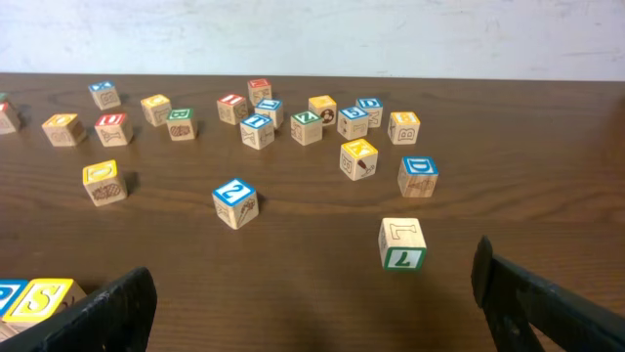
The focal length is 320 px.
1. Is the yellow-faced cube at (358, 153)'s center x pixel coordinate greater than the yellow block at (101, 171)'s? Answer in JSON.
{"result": "yes"}
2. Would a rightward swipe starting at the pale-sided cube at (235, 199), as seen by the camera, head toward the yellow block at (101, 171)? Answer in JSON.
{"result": "no"}
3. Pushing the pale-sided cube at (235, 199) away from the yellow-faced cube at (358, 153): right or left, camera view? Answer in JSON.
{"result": "left"}
